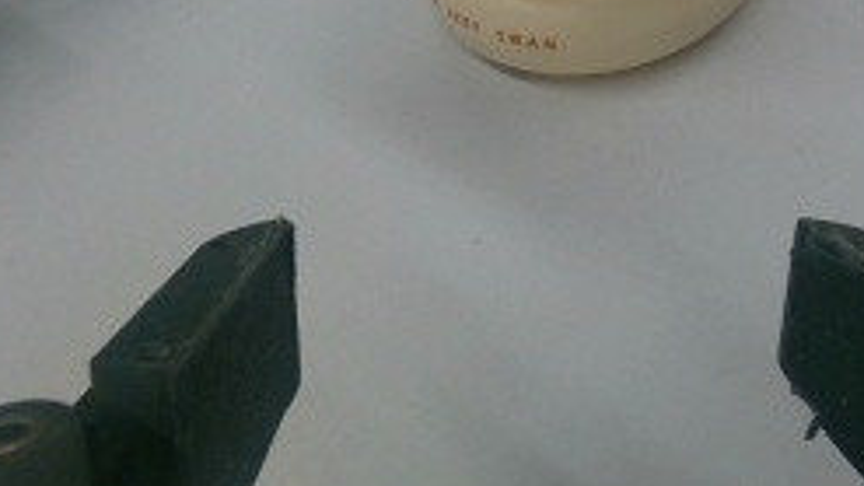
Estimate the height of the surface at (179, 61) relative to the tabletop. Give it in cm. 0.0 cm
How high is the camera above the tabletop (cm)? 15.1 cm
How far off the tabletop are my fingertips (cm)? 5.7 cm
